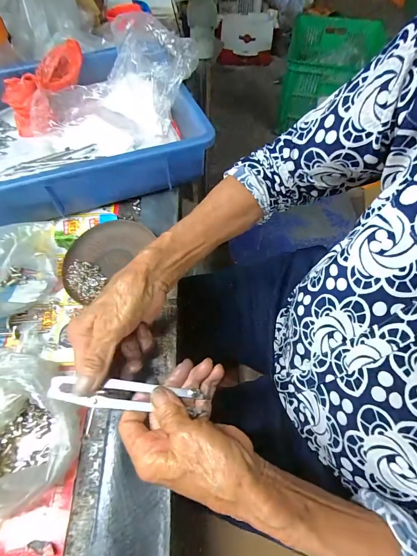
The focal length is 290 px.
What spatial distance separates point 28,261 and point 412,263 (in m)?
0.39

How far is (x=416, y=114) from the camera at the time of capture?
0.18m

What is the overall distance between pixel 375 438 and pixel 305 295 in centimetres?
12.7

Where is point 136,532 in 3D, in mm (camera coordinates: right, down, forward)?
(-54, 189, 220)

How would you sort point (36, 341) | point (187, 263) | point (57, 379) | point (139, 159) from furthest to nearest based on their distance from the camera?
point (139, 159)
point (36, 341)
point (187, 263)
point (57, 379)

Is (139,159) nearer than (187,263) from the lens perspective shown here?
No

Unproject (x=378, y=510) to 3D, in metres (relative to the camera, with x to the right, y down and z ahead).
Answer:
(0.123, 0.167, 0.210)

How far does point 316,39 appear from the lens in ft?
4.75

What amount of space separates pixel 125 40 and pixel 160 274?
1.442 ft

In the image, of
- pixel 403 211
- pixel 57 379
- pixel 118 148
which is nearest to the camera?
pixel 403 211

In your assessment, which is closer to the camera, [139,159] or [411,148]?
[411,148]

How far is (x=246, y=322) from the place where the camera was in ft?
1.70

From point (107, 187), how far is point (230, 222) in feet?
0.61

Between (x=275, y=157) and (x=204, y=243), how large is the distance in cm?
11.9

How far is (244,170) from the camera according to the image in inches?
11.90

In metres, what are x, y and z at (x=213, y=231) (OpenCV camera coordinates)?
(0.005, -0.047, 0.288)

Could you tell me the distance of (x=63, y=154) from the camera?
44.2cm

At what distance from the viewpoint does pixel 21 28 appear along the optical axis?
22.08 inches

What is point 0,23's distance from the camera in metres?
0.46

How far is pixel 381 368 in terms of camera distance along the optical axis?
20.1 centimetres

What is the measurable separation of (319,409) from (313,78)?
1.69 meters

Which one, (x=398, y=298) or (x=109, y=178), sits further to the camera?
(x=109, y=178)

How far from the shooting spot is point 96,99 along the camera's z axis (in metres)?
0.49
